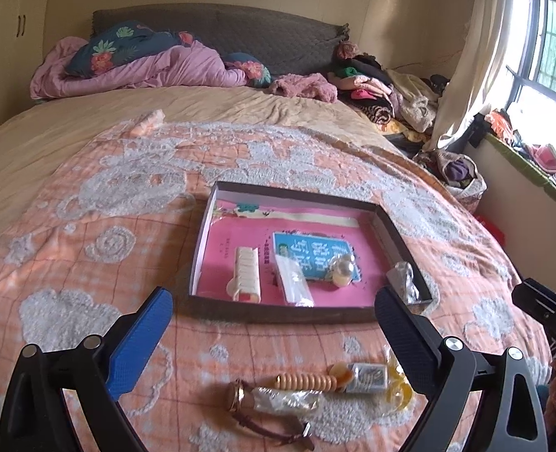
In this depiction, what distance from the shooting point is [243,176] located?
49.0 cm

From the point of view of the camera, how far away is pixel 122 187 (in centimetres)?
39.6

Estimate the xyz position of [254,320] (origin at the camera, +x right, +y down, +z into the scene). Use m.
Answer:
(-0.025, 0.100, 0.258)

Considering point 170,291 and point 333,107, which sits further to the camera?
point 333,107

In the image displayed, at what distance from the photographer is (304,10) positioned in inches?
62.15

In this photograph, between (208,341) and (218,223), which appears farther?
(218,223)

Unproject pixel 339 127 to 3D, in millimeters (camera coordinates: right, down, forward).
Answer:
(260, -410, 998)

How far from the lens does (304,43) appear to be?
5.332 feet

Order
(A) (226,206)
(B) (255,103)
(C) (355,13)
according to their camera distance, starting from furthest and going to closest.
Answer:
(C) (355,13) → (B) (255,103) → (A) (226,206)

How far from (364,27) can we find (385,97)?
942mm

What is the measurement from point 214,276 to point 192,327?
0.248 ft

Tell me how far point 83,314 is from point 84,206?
214 millimetres

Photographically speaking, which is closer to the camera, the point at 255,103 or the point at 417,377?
the point at 417,377

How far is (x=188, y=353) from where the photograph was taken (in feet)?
0.710

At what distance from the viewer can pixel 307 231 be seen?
0.403 meters

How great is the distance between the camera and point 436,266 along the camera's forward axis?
1.269 ft

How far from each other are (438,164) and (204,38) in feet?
6.185

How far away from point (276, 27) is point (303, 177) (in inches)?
68.18

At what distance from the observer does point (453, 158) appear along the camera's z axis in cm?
138.2

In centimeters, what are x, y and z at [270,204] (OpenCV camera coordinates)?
(-1.3, -3.6, 43.2)

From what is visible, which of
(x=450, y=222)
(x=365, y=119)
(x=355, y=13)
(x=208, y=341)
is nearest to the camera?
(x=208, y=341)

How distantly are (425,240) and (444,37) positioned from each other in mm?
2290

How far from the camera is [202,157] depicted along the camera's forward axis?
0.532 meters
